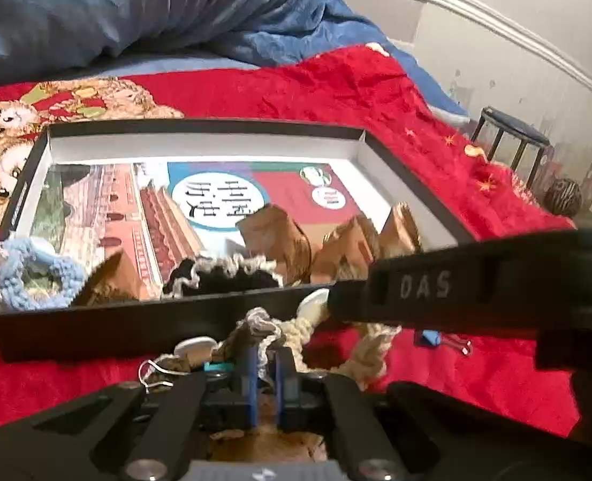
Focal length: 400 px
Query: Check whether the distance from the camera to the spot at (455, 325) exceeds 5 cm. Format: JSON
Result: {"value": true}
Query: Work out how far the spot at (358, 17) is from the camera's viewpoint. [centimetres] Format: JSON
Result: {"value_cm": 82.5}
Query: From the camera, how far is the spot at (146, 343) in centimetres? Format: JSON
Result: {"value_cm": 18.4}
